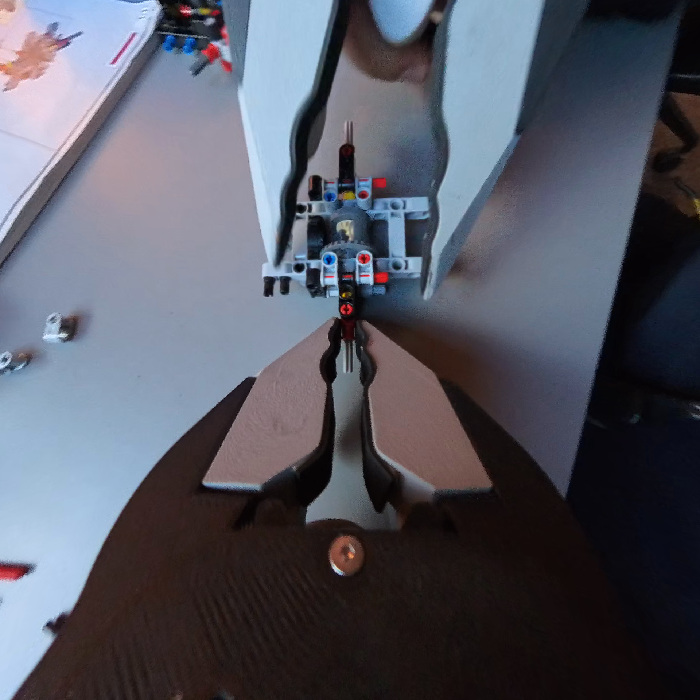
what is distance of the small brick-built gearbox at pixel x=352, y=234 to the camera approx. 0.144m
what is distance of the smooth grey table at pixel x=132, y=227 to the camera approx. 0.178m
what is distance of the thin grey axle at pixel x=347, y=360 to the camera approx. 0.141m
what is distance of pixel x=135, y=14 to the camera approx. 0.213m
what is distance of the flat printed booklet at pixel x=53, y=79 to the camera approx. 0.204m
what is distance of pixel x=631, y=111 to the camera approx. 0.174m
